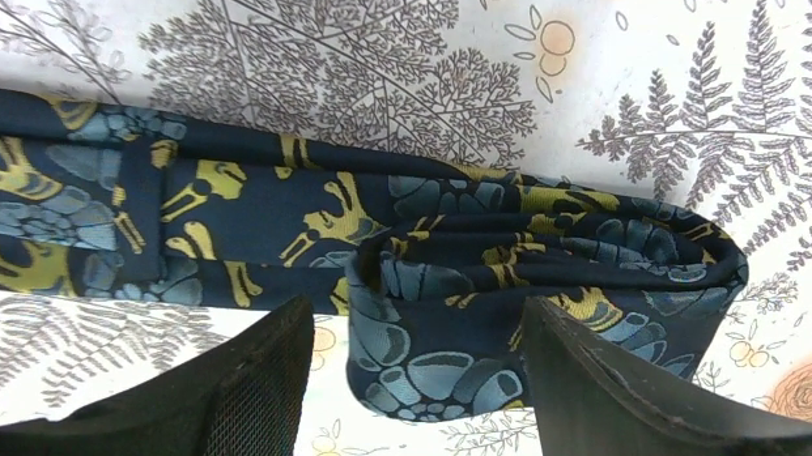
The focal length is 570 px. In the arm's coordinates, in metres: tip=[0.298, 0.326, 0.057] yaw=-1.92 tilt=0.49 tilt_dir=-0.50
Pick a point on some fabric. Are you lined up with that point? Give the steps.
Fabric: at (92, 211)
Going straight down, the gripper lands at: (419, 309)
Offset right in the image ≈ -0.096 m
Offset up in the image ≈ 0.018 m
Image right, in the arm's axes = (cos(yaw), sin(yaw)) = (cos(-1.92), sin(-1.92)) = (-0.342, -0.940)
Image up, in the arm's axes = (-sin(yaw), cos(yaw)) = (0.940, -0.342)
Move = offset right × image right + offset up × image up = -0.096 × (-0.342, -0.940) + 0.018 × (0.940, -0.342) = (0.050, 0.084) m
Target = tip + move = (0.298, 0.326) + (0.050, 0.084) = (0.348, 0.410) m
Length of the move = √(0.050² + 0.084²) = 0.098 m
Lined up (within 0.02 m)? 0.098 ≥ 0.02, so no
